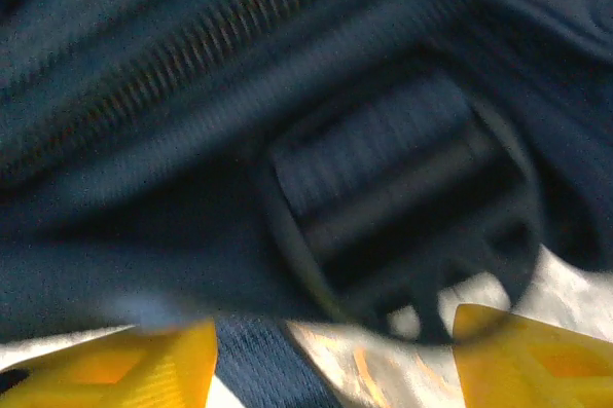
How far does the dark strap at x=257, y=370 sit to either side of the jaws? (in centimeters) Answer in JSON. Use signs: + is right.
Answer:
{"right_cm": -2.2}
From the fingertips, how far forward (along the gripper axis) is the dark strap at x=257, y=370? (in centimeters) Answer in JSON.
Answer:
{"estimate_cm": 1.0}
